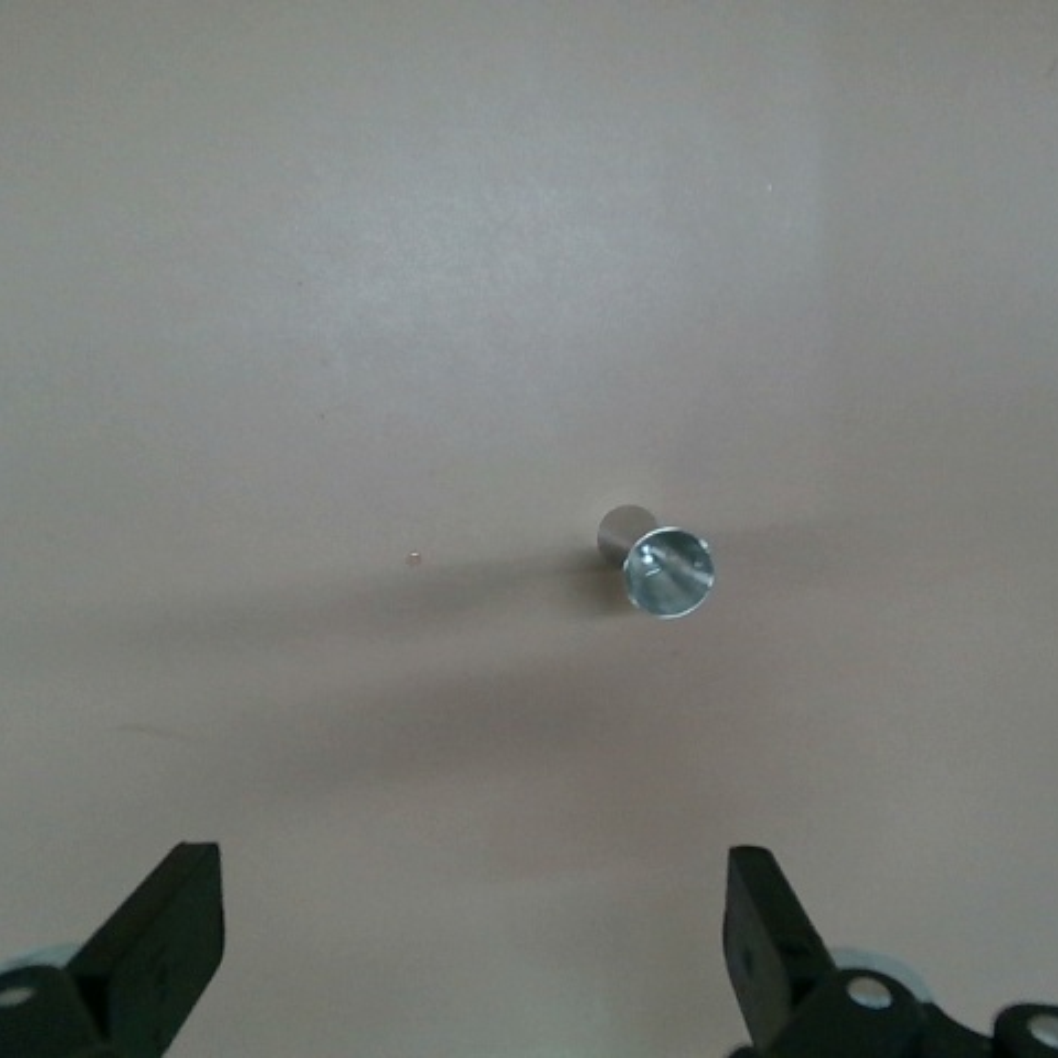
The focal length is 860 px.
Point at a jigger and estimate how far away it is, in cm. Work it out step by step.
Pixel: (668, 571)
Endpoints: (632, 600), (670, 528)
Size in pixels = sqrt((670 - 632)^2 + (600 - 528)^2) = 81 px
True size: about 4.2 cm
Distance from the camera = focal length * true size / size in pixels = 860 * 4.2 / 81 = 44.6 cm
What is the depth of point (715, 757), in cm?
58.6
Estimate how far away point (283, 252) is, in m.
0.506
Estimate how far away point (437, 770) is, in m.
0.568
